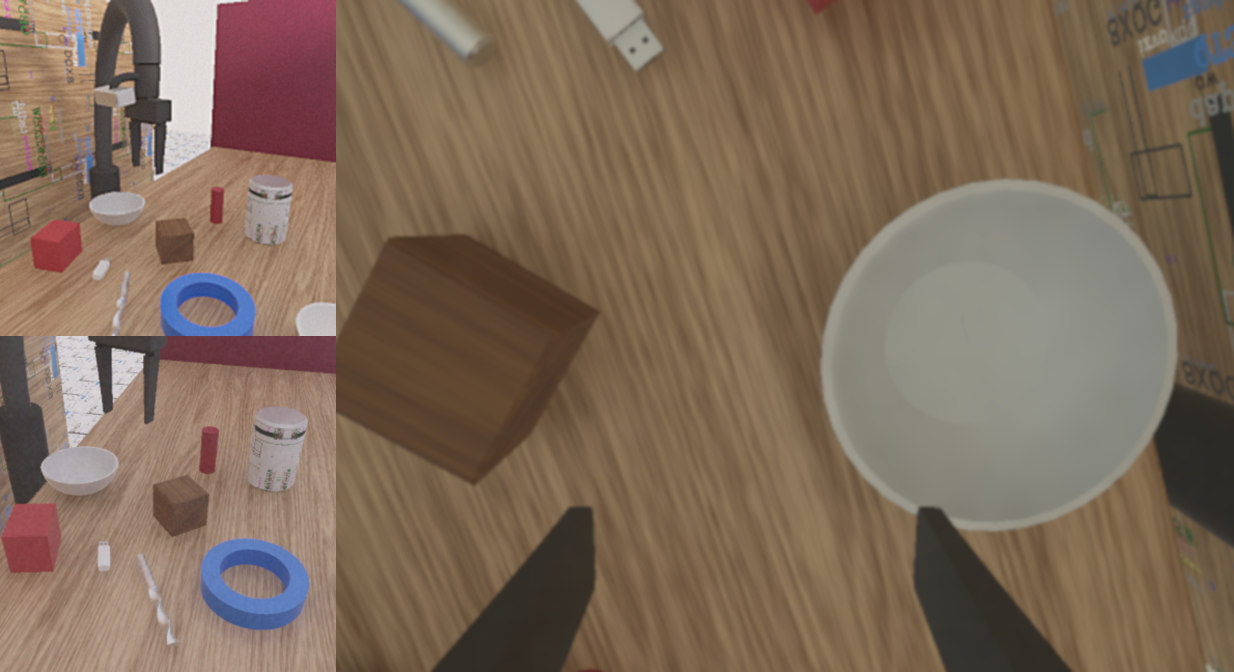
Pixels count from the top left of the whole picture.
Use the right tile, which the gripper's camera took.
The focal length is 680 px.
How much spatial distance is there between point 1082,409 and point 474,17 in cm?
24.6

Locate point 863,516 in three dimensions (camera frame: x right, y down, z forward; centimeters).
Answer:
(3.0, 6.9, 25.9)

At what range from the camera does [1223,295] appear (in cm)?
66.7

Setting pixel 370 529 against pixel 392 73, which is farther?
pixel 370 529

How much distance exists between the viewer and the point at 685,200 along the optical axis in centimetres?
23.7

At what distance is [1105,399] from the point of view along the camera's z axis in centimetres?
23.3

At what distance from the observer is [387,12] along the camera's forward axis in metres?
0.224

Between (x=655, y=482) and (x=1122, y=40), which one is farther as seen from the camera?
(x=1122, y=40)

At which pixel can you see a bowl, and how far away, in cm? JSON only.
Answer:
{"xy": [1000, 355], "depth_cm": 24.6}

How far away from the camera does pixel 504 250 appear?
9.36 inches

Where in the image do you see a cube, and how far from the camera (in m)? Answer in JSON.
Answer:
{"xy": [451, 353], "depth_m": 0.190}

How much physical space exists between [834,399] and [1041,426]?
8.4 centimetres

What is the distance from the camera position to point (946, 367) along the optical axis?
0.809 ft

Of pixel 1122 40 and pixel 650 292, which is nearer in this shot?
pixel 650 292

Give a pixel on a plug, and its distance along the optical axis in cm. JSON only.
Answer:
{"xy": [614, 16], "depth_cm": 21.7}

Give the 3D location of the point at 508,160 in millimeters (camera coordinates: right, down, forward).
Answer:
(-95, -60, 233)

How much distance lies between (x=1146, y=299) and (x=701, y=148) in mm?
154

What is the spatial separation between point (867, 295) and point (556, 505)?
140 millimetres

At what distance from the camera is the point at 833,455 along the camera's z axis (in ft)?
0.835

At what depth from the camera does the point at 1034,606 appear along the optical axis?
10.54 inches
